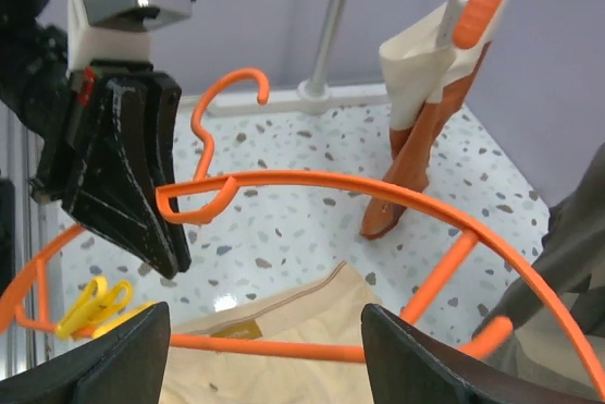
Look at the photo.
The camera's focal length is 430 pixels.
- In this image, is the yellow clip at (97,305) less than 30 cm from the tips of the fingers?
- Yep
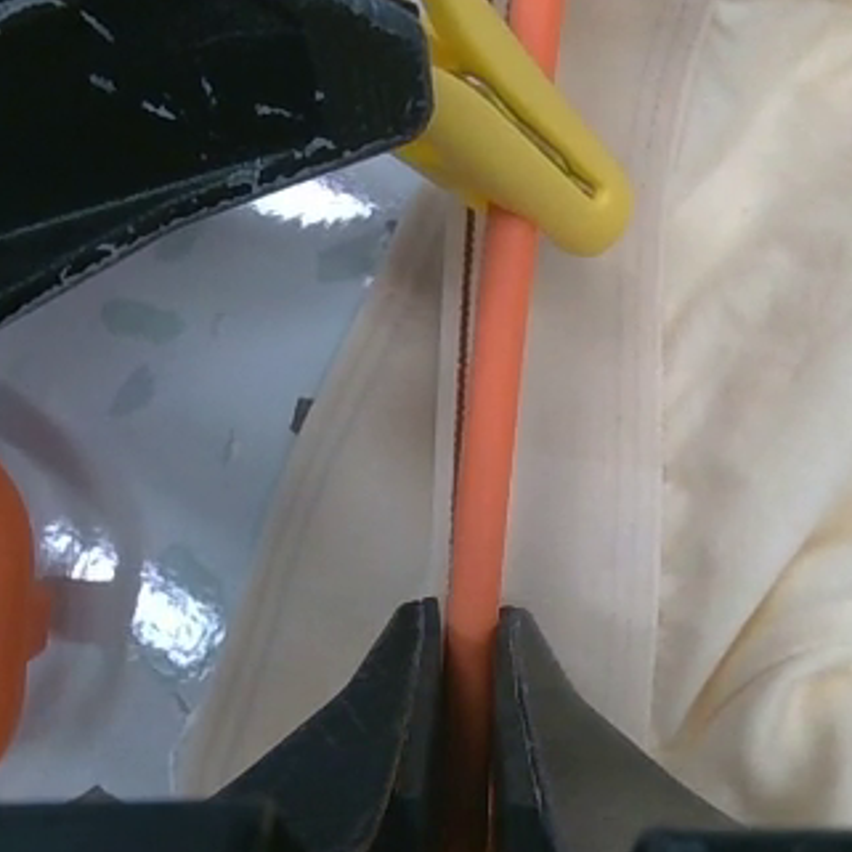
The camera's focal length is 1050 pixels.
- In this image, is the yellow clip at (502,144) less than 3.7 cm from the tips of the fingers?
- Nope
